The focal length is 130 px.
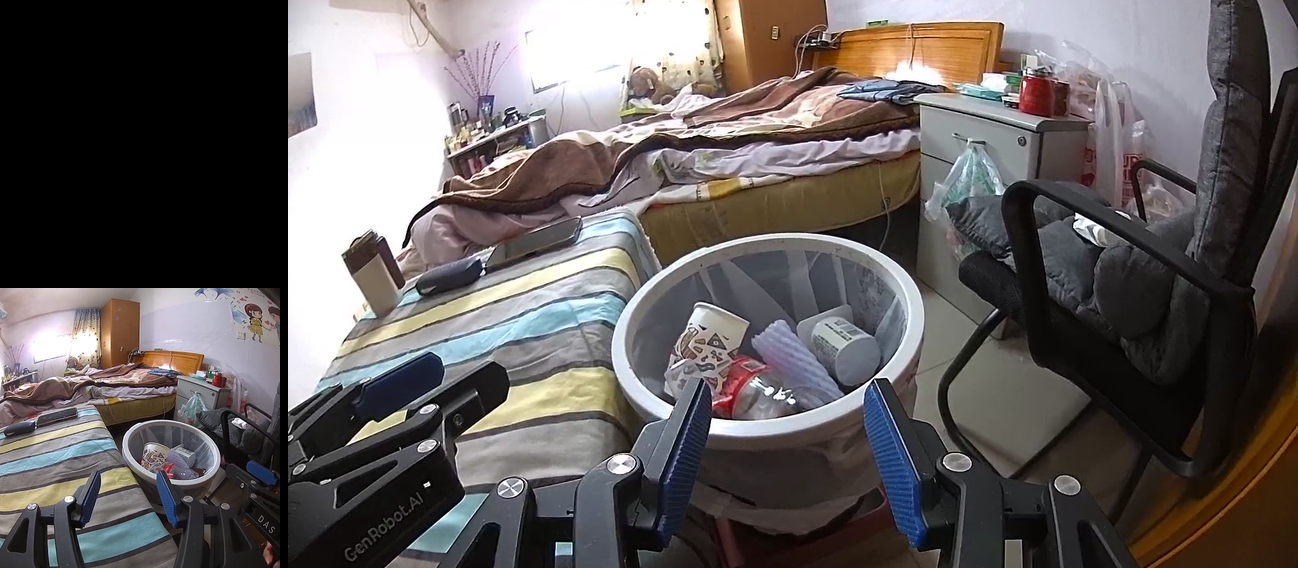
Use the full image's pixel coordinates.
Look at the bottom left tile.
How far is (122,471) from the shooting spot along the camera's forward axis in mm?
229

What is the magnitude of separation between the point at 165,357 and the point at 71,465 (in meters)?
1.738

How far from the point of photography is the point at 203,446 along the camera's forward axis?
34.6 centimetres

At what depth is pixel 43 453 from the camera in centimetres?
25.1

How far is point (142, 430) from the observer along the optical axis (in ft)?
1.243

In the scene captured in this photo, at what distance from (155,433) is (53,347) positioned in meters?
2.921

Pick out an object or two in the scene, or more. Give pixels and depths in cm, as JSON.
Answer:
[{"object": "striped cloth table", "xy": [34, 460], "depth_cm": 22.6}, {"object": "patterned paper cup", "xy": [152, 455], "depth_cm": 29.2}, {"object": "bed", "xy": [110, 385], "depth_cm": 100.6}, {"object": "white round trash bin", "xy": [215, 451], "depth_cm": 28.6}, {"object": "phone", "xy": [57, 416], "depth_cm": 40.2}, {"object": "nightstand", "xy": [202, 392], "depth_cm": 86.1}]

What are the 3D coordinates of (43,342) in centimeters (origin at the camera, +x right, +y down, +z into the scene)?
(-190.1, -182.9, 175.9)

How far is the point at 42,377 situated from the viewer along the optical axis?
2.093m

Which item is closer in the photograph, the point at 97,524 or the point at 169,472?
the point at 97,524

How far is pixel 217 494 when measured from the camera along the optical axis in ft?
2.241

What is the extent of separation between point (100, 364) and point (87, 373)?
113.7 cm

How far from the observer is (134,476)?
231mm

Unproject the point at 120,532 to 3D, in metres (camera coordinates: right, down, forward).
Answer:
(-0.023, 0.136, 0.131)

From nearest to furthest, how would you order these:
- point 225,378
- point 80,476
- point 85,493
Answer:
point 85,493
point 80,476
point 225,378

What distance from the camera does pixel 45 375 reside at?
2.111 metres

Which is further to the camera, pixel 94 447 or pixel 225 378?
pixel 225 378

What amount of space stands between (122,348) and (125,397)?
1612 millimetres
